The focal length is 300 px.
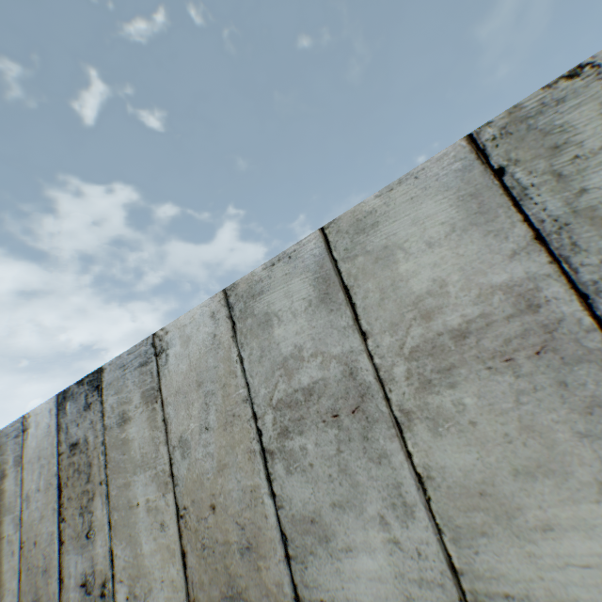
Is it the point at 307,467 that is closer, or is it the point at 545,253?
the point at 545,253

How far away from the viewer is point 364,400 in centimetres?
217

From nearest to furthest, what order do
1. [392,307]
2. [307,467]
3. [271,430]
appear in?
[392,307]
[307,467]
[271,430]

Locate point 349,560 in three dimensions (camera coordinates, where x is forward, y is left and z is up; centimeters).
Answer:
(205, -33, -177)

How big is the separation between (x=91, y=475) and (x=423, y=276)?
458 cm

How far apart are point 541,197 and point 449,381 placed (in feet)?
4.09

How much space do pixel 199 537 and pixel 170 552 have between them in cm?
46

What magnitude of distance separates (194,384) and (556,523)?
289cm

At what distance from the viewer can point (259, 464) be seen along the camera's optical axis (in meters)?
2.55

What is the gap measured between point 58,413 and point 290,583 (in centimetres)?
426

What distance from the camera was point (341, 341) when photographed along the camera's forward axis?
2.33 metres

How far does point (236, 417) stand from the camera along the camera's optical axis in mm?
2756

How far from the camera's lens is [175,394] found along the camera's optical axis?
3238 millimetres

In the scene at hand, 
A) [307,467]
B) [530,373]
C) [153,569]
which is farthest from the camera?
[153,569]

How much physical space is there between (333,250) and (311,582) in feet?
8.11

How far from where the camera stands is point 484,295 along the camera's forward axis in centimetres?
188

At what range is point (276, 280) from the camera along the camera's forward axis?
2766mm

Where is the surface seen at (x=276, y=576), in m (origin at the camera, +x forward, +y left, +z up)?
(2.31, 0.19, -2.11)

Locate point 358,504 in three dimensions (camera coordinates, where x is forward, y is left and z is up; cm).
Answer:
(208, -40, -141)

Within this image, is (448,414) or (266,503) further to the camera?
(266,503)

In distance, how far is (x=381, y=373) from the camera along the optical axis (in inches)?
84.2

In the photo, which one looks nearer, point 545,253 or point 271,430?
point 545,253

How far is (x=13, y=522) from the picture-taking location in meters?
4.73
